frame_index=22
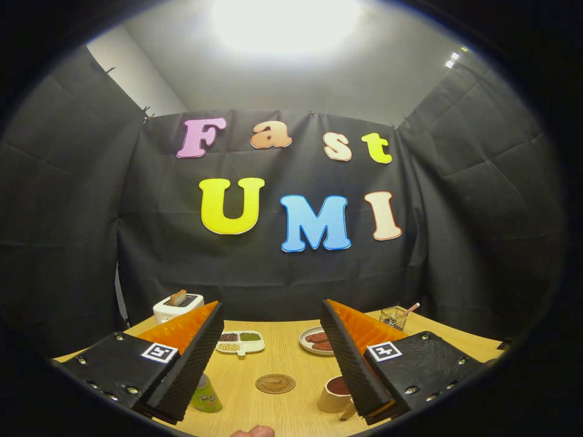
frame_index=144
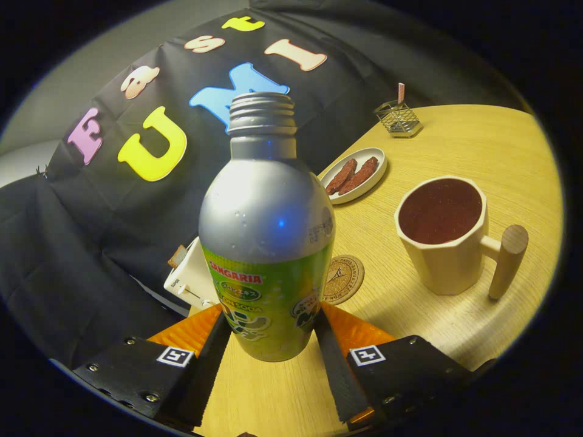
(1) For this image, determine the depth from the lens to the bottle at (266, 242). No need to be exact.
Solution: 3 in
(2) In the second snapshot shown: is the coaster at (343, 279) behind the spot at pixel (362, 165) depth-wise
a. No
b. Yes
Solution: a.
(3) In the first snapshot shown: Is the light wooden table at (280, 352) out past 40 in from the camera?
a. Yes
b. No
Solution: b.
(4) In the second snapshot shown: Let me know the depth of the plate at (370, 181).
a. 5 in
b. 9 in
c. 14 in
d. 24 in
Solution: c.
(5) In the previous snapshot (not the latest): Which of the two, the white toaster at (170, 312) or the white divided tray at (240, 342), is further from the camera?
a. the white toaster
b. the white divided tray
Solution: b.
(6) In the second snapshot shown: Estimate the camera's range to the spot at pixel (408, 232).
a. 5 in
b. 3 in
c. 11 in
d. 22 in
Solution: a.
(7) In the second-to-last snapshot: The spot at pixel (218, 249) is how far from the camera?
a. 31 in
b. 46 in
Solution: a.
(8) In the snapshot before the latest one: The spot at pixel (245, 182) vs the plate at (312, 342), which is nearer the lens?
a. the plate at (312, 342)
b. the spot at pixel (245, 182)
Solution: a.
